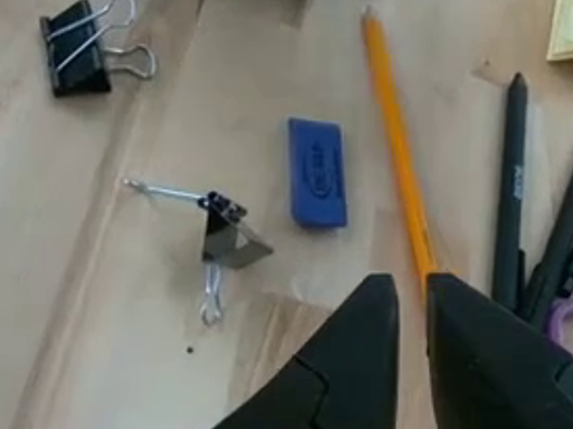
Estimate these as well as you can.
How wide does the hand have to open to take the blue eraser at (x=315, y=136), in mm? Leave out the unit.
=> 21
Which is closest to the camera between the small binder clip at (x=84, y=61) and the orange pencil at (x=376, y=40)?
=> small binder clip
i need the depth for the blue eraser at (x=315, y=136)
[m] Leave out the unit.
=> 0.272
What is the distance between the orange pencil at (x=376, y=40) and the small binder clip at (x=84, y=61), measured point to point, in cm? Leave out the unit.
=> 13.5
